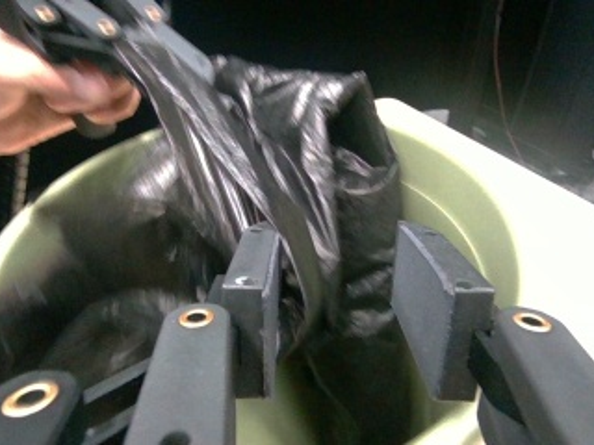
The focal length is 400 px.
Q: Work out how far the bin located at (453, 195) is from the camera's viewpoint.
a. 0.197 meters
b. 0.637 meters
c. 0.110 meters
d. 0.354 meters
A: a
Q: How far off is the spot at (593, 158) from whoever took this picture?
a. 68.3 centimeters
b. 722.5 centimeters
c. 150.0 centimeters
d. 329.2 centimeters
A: c
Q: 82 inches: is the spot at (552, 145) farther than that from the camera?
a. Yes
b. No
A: b
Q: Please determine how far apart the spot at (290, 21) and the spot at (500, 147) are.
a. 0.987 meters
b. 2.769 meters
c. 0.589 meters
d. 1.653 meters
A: a
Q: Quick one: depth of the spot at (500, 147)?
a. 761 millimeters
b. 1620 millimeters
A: b
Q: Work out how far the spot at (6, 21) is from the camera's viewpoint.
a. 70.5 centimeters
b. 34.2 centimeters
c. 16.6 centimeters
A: c
